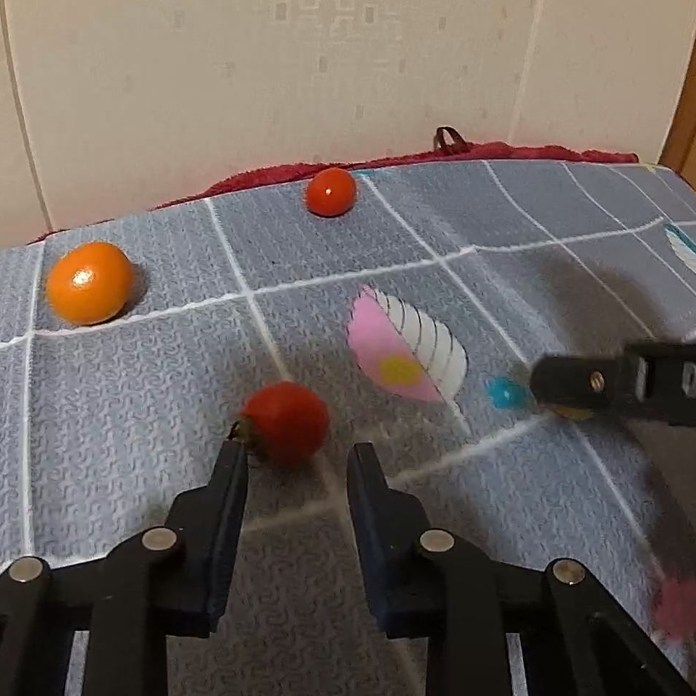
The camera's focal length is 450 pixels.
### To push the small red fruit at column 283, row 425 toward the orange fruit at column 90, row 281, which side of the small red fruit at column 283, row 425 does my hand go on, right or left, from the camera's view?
right

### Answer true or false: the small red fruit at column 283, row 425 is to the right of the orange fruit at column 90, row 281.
true

